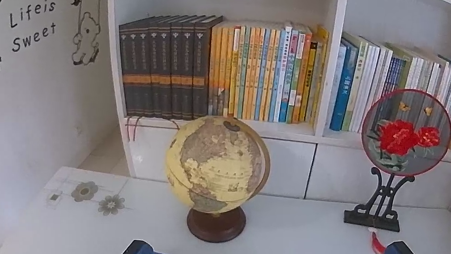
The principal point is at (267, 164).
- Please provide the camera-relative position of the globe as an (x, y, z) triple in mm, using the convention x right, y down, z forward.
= (-80, 10, 458)
